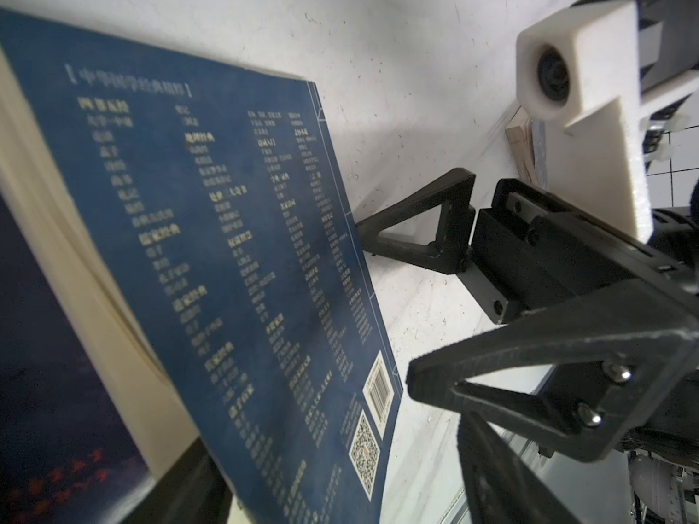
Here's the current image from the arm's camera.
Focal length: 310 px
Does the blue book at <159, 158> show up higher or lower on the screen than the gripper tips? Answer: Higher.
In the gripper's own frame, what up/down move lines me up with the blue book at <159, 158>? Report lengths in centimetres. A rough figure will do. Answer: Up by 7 centimetres.
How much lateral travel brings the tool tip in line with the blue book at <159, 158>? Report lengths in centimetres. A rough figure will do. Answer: Left by 5 centimetres.
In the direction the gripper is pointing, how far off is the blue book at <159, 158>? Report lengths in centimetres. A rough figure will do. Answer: 2 centimetres.
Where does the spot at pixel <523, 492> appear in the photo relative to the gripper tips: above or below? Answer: Below.
